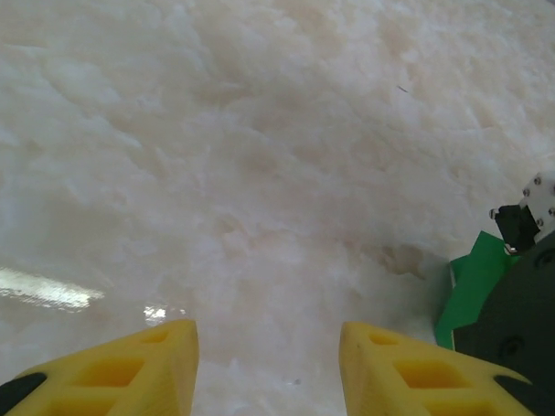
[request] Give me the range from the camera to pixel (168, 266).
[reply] I'd say 21.6 centimeters.
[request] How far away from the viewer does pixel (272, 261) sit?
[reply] Pixel (272, 261) sits about 24.4 centimeters away.
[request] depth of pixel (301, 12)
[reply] Looks like 31.2 centimeters.
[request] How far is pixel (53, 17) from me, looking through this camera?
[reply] About 22.6 centimeters.
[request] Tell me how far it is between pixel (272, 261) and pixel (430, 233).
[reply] I'd say 14.6 centimeters.
